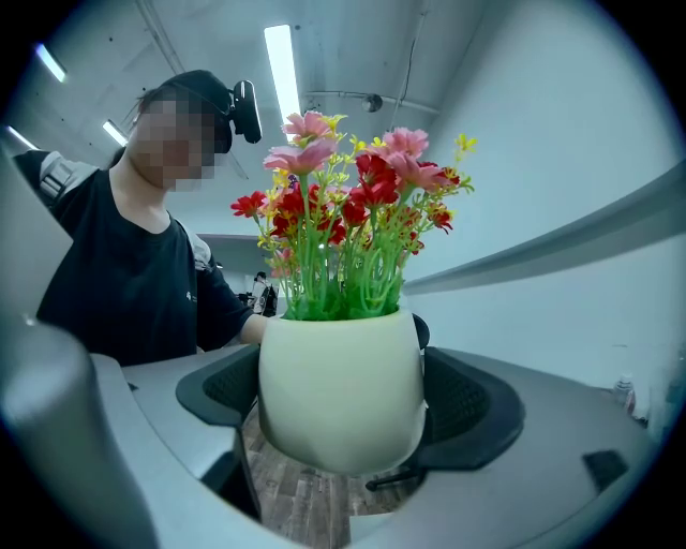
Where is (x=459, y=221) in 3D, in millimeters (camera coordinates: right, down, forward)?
(958, -382, 1091)

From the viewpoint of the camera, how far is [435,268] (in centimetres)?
141.7

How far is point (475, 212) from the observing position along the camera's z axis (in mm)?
906

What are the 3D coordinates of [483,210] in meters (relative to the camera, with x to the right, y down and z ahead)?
(0.958, -0.388, 0.825)

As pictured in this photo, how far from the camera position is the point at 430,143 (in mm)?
1400

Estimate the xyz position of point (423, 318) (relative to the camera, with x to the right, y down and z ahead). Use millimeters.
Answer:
(999, 588, 1736)

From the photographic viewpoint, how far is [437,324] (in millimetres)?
1456

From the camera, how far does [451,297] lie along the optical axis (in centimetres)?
130.7

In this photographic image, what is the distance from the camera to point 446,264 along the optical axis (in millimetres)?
1255

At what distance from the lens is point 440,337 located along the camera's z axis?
4.549 feet

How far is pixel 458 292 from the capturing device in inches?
48.24

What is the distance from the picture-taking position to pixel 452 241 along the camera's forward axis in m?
1.180

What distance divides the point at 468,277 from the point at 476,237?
370mm
